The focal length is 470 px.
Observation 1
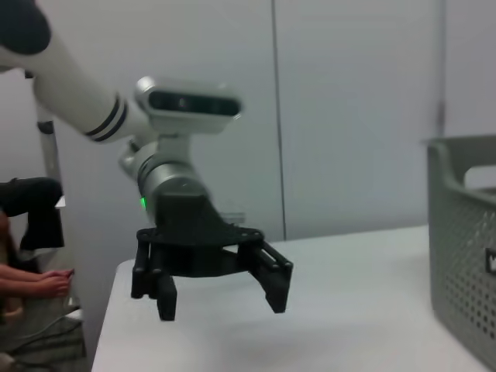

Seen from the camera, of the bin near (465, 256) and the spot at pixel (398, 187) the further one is the spot at pixel (398, 187).
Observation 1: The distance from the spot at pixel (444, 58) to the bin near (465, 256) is 52 cm.
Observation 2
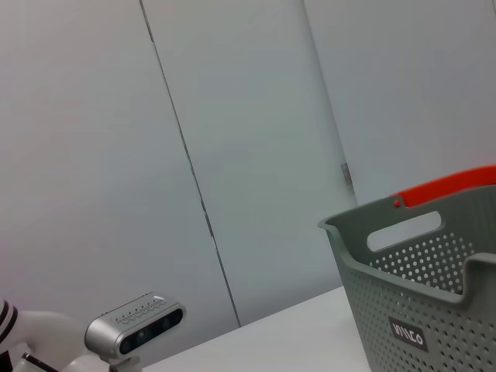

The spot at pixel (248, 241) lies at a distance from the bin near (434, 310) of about 57 cm.
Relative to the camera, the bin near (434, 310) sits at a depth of 38 cm.
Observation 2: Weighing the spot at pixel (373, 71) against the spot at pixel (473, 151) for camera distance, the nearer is the spot at pixel (473, 151).
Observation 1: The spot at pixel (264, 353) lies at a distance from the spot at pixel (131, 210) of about 48 cm.
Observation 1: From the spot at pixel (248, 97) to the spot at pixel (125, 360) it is 52 cm.
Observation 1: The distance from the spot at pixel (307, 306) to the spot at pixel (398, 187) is 41 cm.
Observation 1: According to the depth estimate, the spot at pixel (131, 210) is 87 cm from the camera.
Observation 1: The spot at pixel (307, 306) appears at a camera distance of 58 cm.
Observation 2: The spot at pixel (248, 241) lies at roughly 93 cm from the camera.
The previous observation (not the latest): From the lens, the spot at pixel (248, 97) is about 85 cm away.
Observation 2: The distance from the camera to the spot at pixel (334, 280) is 96 cm.
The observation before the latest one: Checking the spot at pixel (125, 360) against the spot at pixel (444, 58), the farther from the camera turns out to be the spot at pixel (444, 58).
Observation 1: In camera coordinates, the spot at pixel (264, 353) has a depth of 47 cm.
